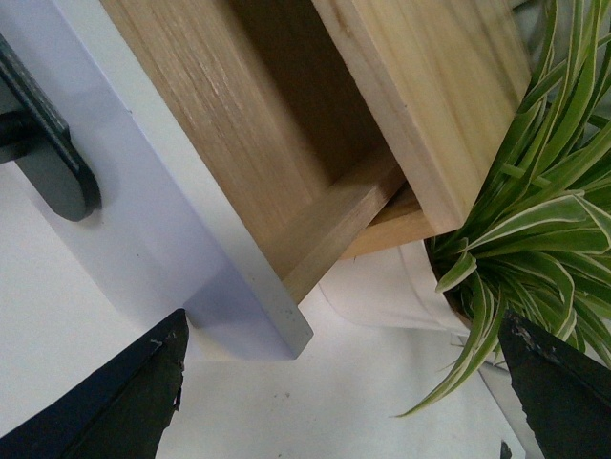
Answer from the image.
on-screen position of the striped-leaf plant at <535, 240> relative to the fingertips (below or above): above
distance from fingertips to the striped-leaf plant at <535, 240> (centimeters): 19.5
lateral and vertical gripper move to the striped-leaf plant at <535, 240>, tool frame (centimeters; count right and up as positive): (13.6, -5.3)
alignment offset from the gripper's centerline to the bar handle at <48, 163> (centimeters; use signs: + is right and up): (-6.9, 4.0)
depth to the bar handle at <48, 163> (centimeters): 8.9
